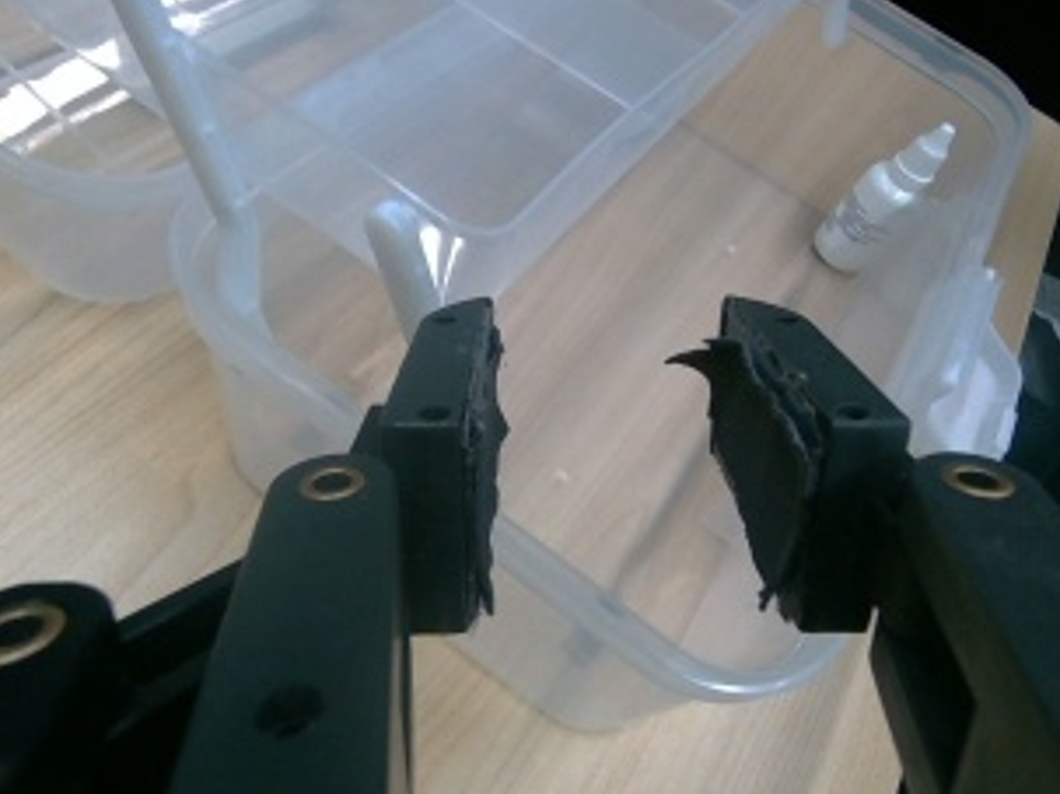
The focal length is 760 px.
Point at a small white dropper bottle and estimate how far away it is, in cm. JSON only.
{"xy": [883, 201], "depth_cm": 35.7}
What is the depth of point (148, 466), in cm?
25.2
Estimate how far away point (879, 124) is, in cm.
48.5
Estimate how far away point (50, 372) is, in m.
0.260
